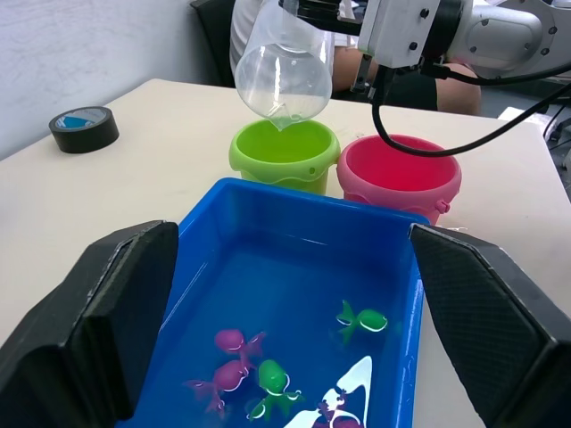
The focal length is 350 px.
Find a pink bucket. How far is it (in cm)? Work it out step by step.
Pixel: (425, 192)
Edge pixels: (339, 161), (456, 194)
Apparent size = √((456 - 339)² + (194 - 161)²) = 122 px
Physical size ≈ 10.8 cm
Distance from the camera = focal length · physical size / apparent size = 350 · 10.8 / 122 = 31.0 cm
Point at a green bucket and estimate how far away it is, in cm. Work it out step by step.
Pixel: (304, 162)
Edge pixels: (232, 140), (336, 161)
Apparent size = √((336 - 232)² + (161 - 140)²) = 106 px
Physical size ≈ 10.9 cm
Distance from the camera = focal length · physical size / apparent size = 350 · 10.9 / 106 = 36.0 cm
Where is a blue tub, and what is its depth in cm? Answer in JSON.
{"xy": [270, 260], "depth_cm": 34.6}
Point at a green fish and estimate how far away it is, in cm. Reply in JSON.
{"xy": [369, 320], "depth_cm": 27.7}
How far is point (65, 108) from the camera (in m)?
0.664
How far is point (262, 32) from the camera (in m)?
0.315
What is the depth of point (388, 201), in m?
0.301
